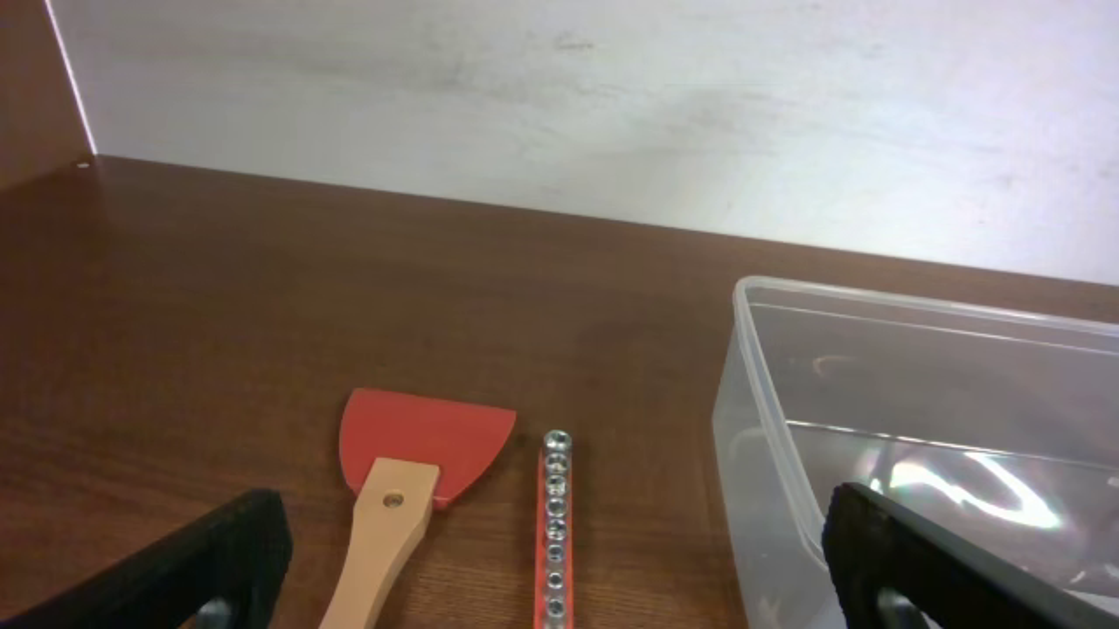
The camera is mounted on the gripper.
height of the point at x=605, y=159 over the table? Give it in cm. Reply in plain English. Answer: Its height is 6.6 centimetres.
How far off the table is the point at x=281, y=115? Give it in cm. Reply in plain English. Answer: Its height is 6.8 centimetres.
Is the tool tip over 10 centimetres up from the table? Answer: Yes.
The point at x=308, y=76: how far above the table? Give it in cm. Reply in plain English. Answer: It's 11.0 centimetres up.
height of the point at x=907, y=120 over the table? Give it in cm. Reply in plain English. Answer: Its height is 14.4 centimetres.
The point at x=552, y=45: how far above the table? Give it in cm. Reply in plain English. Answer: It's 16.7 centimetres up.
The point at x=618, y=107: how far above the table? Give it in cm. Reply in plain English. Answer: It's 11.9 centimetres up.
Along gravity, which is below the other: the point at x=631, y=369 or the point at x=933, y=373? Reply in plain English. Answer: The point at x=631, y=369 is lower.
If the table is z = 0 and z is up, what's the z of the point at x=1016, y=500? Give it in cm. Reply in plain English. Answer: It's 0.0 centimetres up.
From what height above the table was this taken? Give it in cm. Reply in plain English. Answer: The camera is at 24.7 centimetres.
